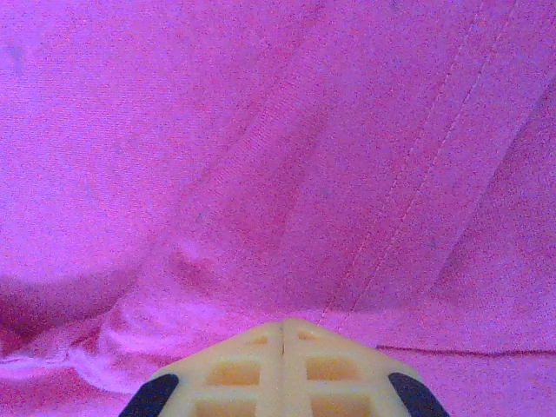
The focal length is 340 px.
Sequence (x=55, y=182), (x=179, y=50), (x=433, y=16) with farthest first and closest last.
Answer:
(x=55, y=182)
(x=179, y=50)
(x=433, y=16)

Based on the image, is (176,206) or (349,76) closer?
(349,76)

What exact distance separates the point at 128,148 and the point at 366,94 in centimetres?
7.9

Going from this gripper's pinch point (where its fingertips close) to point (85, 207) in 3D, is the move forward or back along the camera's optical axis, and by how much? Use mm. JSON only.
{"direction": "forward", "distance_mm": 30}

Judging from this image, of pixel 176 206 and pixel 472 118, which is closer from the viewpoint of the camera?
pixel 472 118

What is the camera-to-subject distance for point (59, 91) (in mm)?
113

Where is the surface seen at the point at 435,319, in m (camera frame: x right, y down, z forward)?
(0.046, 0.032, 0.098)

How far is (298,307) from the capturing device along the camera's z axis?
0.095 metres

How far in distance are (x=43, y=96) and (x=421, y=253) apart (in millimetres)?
132

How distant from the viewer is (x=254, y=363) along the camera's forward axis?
7.1 cm

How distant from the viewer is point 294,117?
0.089 metres

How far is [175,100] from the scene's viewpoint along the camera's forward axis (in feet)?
0.345

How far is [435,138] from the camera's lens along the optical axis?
0.082m

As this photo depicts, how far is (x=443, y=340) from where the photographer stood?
3.96 inches

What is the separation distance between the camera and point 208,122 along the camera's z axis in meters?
0.105

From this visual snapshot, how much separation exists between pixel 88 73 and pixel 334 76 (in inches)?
3.16

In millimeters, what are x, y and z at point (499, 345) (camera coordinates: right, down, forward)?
(66, 41, 100)

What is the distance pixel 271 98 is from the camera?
91mm

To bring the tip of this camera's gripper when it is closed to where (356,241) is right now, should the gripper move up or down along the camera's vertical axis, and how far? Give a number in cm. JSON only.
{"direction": "up", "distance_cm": 2.7}

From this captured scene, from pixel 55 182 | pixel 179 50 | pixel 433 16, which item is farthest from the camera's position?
pixel 55 182

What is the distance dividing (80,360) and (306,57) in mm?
114

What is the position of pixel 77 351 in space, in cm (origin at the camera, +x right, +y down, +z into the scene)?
(-6.5, 4.6, 10.9)

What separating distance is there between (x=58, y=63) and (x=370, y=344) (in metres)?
0.133

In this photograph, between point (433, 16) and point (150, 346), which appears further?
point (150, 346)

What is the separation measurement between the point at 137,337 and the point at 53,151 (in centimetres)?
7.3

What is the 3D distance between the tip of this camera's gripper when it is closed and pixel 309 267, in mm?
21

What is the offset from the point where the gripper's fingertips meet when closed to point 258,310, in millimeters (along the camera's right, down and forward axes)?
(-7, -7, 3)
